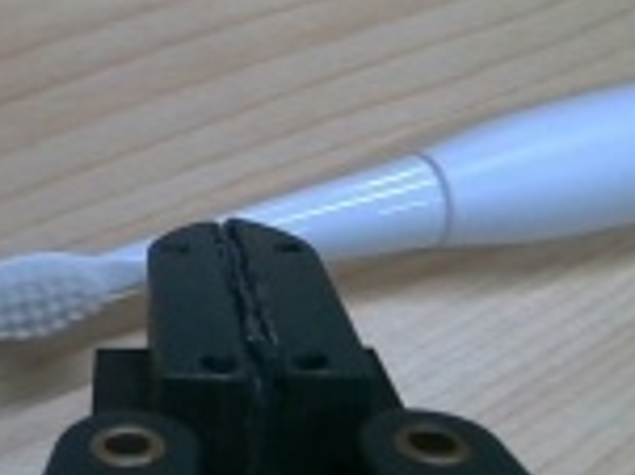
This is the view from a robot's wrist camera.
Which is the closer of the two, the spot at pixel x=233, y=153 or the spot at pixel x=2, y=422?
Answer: The spot at pixel x=2, y=422
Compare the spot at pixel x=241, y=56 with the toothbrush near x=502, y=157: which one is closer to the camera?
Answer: The toothbrush near x=502, y=157
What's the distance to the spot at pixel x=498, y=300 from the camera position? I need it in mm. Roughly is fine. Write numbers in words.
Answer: One hundred seventy millimetres
